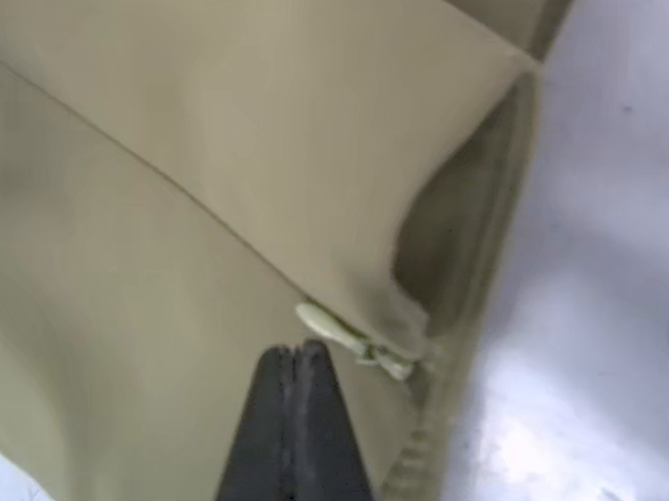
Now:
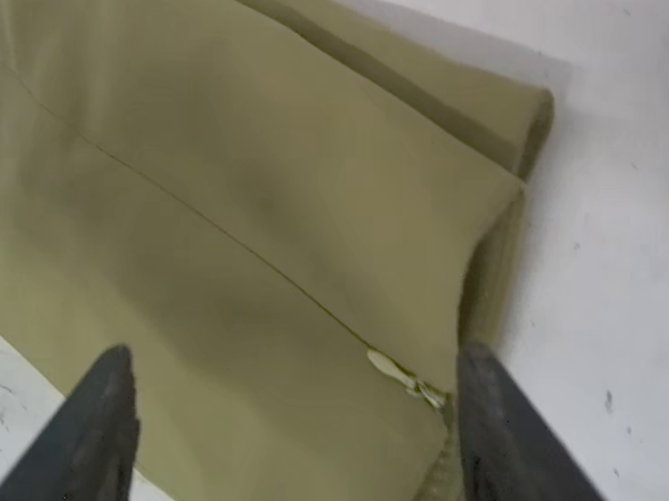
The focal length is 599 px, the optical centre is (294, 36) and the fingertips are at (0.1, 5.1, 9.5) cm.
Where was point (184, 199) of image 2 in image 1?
[58, 88]
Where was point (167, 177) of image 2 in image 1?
[35, 59]
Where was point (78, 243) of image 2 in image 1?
out of view
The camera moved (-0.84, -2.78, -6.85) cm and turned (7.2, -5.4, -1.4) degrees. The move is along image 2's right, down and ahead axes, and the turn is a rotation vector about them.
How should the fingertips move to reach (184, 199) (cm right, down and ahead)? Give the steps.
Match in image 1: (58, 88)
Lens distortion: small
With the camera's turn undone = (58, 88) rotated by (-7.2, 5.4, 1.4) degrees = (115, 157)
Disparity in x = 115 - 184 = -69 px
Pixels from centre = 115 - 294 = -179 px
Depth = (focal length * move right - pixels from centre * move ahead) / disparity = (599 * (-0.84) - (-179) * (-6.85)) / (-69) = (-503.16 - 1226.15) / (-69) = -1729.31 / (-69) = 25.1 cm
Right of the camera: about -4.6 cm
Down from the camera: about 6.4 cm
Offset = (right, down, depth) - fingertips = (-4.6, 6.4, 25.1) - (0.1, 5.1, 9.5) = (-4.7, 1.3, 15.6) cm
Between the fingers? no
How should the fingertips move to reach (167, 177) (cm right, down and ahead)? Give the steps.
Match in image 1: (35, 59)
Lens distortion: small
With the camera's turn undone = (35, 59) rotated by (-7.2, 5.4, 1.4) degrees = (96, 127)
Disparity in x = 96 - 167 = -71 px
Pixels from centre = 96 - 294 = -198 px
Depth = (focal length * move right - pixels from centre * move ahead) / disparity = (599 * (-0.84) - (-198) * (-6.85)) / (-71) = (-503.16 - 1356.3) / (-71) = -1859.46 / (-71) = 26.2 cm
Right of the camera: about -5.5 cm
Down from the camera: about 5.7 cm
Offset = (right, down, depth) - fingertips = (-5.5, 5.7, 26.2) - (0.1, 5.1, 9.5) = (-5.6, 0.6, 16.7) cm
Between the fingers? no
